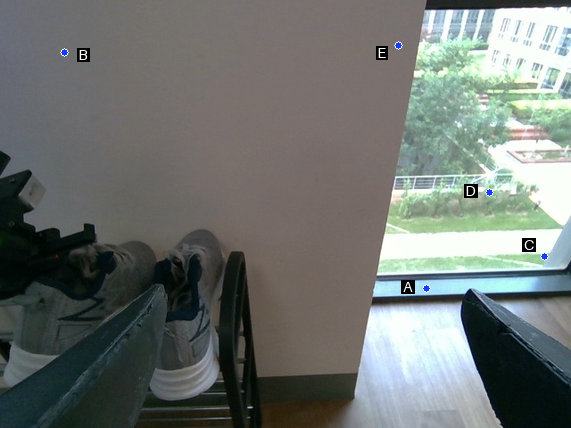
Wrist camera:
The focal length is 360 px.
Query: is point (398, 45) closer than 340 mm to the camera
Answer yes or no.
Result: No
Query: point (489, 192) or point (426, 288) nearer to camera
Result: point (489, 192)
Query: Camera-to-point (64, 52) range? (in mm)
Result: 447
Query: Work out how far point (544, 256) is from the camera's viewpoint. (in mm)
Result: 1242
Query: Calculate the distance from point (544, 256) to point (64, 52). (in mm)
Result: 1476
